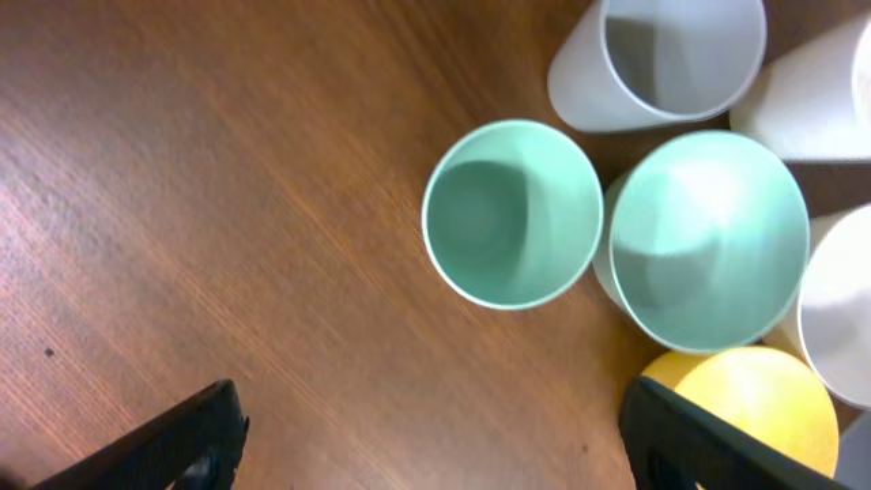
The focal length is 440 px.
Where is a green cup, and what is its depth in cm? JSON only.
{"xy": [700, 260], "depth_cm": 28.2}
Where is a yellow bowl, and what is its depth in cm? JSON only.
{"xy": [749, 383], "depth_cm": 27.9}
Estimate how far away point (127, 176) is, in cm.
23.6
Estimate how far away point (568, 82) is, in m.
0.225
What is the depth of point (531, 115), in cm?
26.9
